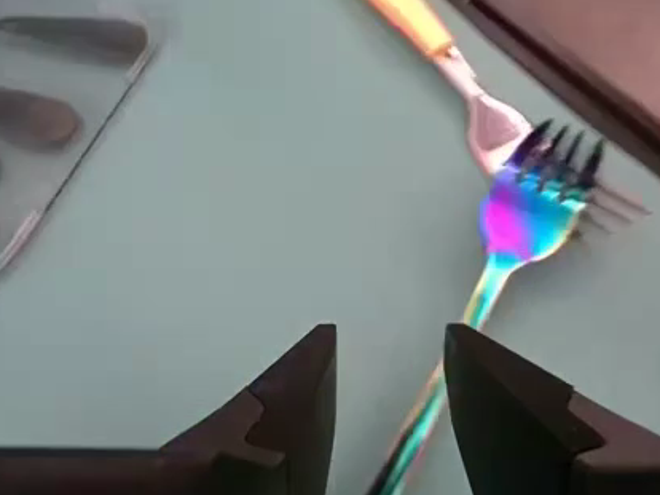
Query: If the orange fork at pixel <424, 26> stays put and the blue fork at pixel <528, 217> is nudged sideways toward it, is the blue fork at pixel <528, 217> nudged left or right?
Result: Left
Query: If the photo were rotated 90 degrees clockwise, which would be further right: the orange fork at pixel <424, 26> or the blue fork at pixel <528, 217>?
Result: The orange fork
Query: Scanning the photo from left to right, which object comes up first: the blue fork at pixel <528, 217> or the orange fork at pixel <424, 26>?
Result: The orange fork
